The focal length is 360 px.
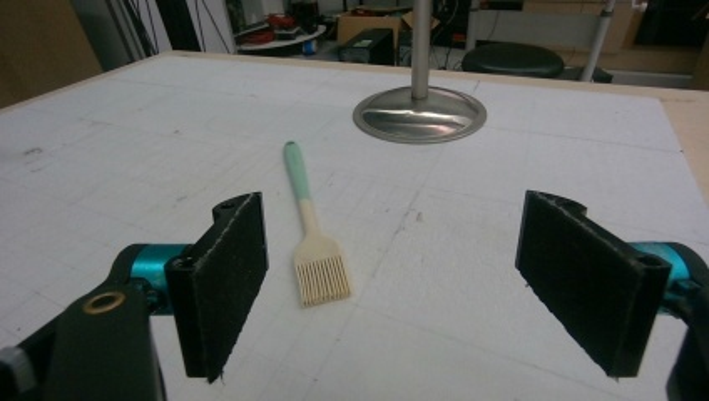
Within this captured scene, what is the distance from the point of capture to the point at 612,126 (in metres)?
0.36

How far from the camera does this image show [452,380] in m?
0.17

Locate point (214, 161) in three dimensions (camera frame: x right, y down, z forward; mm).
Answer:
(-137, -38, 356)

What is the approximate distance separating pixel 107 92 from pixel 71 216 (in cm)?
33.4

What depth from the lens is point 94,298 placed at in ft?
0.20

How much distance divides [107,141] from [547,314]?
460 millimetres

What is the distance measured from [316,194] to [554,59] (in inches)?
45.35

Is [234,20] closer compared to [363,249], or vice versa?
[363,249]

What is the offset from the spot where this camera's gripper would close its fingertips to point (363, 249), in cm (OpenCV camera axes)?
(-0.3, 2.7, 13.3)

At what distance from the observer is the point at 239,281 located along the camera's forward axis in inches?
3.22

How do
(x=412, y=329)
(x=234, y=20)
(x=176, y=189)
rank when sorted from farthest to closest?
(x=234, y=20)
(x=176, y=189)
(x=412, y=329)

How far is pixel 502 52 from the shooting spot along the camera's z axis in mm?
1228

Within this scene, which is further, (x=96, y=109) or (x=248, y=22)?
(x=248, y=22)

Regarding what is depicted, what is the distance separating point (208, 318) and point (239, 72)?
58.0 centimetres

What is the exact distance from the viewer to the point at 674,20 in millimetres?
1866

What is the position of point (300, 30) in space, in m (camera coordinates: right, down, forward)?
(-0.436, -1.356, 2.905)

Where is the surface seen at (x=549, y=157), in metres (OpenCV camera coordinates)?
(0.172, -0.037, 0.320)

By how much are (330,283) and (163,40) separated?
159.5 cm

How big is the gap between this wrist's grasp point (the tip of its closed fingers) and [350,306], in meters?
0.11

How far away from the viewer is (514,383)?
17.0cm

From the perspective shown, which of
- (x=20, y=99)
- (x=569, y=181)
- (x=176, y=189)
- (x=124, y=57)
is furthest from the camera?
(x=124, y=57)

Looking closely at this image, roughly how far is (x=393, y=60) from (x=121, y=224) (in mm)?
1905

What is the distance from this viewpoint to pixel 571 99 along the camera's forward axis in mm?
412

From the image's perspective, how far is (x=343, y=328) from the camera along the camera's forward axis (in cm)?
19.9

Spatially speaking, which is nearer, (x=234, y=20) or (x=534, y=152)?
(x=534, y=152)

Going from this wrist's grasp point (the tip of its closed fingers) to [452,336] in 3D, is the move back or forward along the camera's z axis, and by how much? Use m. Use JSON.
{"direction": "forward", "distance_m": 0.078}

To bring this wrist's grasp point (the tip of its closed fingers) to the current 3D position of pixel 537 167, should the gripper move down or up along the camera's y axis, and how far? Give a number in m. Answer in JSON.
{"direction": "up", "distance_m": 0.034}
